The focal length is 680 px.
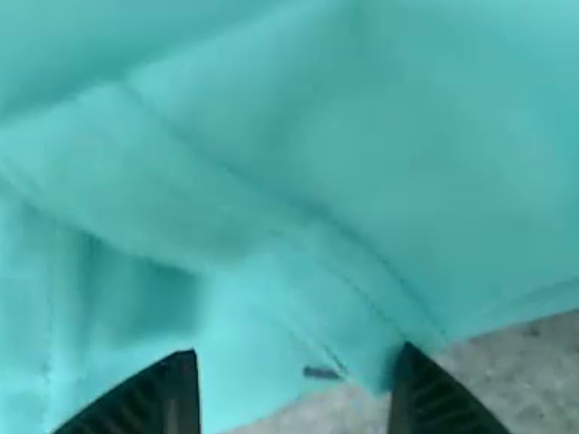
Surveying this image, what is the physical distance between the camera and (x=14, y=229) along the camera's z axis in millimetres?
126

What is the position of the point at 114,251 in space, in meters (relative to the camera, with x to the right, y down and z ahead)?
(-0.034, 0.007, 0.128)

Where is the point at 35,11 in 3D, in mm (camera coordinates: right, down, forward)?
(-44, -35, 117)

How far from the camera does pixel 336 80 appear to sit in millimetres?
121

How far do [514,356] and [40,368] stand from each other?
0.096 metres

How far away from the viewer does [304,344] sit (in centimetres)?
13.1

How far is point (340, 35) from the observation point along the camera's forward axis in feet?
0.392

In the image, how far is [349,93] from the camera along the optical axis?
12.2cm

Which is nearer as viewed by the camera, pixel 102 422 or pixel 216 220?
pixel 102 422

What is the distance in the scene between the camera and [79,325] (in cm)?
13.2

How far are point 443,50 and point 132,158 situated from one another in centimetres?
5.7

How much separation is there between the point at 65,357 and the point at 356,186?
0.218 feet

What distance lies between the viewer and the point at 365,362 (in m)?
0.130

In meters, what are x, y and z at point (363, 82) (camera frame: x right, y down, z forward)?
(0.013, -0.023, 0.122)

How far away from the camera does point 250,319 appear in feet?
0.431

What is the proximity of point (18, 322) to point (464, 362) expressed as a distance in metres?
0.090

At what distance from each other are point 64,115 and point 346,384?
78 millimetres

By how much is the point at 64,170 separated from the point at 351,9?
58 millimetres

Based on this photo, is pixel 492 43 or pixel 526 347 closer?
pixel 492 43

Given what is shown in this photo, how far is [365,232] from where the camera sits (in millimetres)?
129
